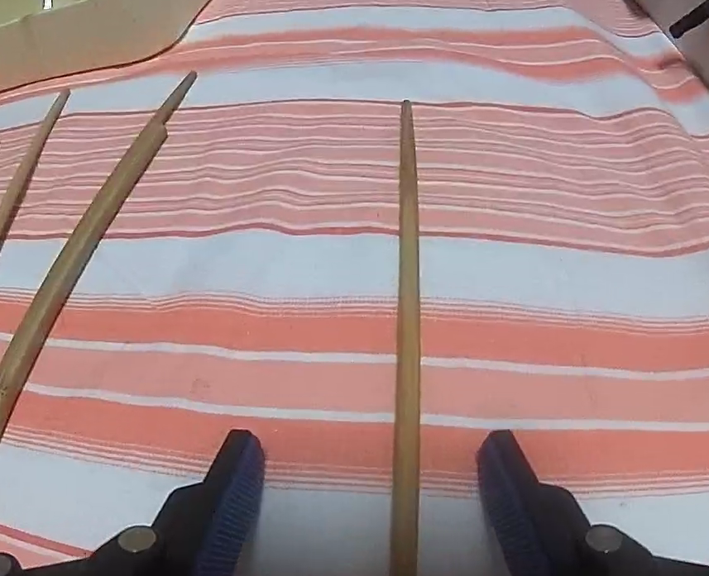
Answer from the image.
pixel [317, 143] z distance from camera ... 194mm
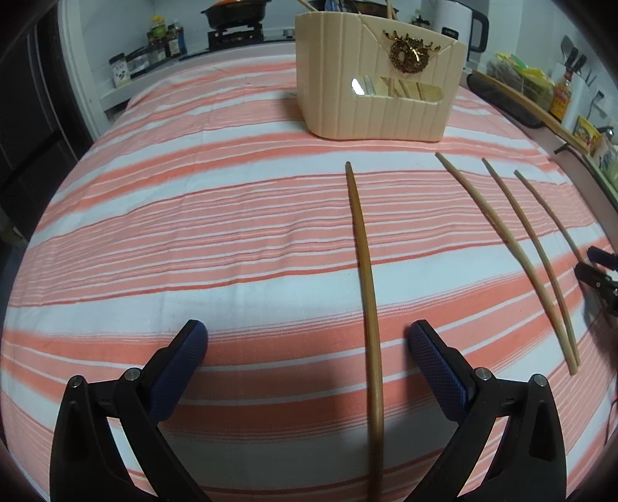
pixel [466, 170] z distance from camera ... 185mm
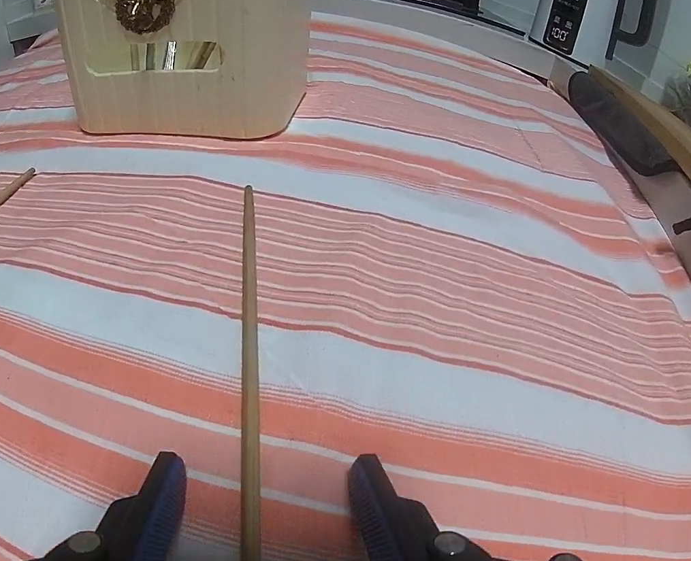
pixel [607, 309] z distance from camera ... 191mm
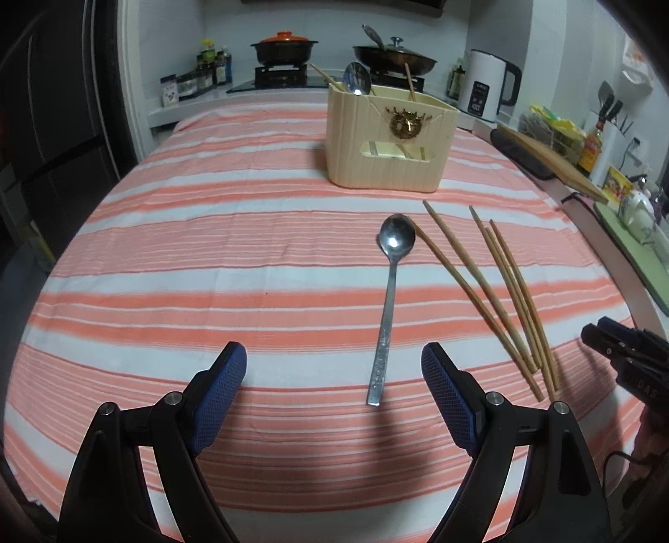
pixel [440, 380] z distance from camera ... 90mm
